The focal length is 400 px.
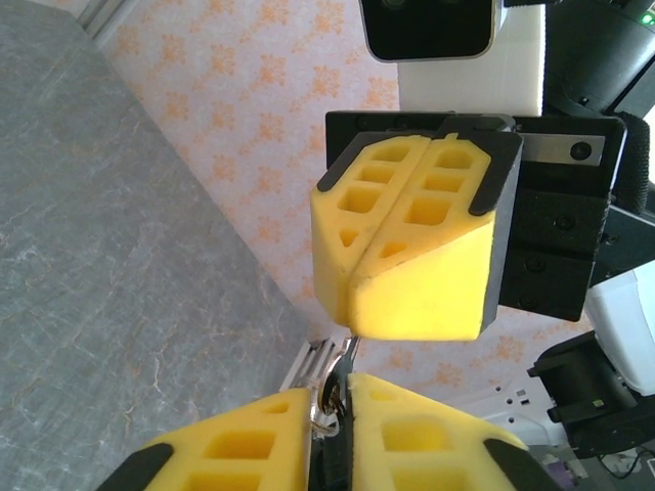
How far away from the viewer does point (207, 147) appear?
0.754m

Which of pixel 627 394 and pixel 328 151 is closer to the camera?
pixel 328 151

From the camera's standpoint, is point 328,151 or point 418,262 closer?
point 418,262

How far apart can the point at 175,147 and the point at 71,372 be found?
1.636ft

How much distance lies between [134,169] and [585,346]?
623 millimetres

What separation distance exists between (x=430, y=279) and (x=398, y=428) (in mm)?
33

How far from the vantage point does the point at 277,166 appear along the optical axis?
72.8 cm

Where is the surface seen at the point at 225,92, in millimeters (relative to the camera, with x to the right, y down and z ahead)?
(-172, -274, 713)

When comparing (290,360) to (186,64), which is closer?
(290,360)

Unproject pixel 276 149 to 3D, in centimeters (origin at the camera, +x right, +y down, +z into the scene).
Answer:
(-8.2, -17.3, 72.0)

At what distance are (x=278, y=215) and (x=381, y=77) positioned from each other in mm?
299

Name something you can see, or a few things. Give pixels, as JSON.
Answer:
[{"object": "key", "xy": [335, 395]}]

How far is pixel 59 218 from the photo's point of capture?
45.8 centimetres

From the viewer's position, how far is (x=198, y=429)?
7.0cm

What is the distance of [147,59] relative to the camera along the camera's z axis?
73.1 cm

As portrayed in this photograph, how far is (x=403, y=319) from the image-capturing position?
92 mm

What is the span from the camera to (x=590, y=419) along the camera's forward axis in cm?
36.4

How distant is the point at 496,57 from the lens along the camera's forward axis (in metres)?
0.137
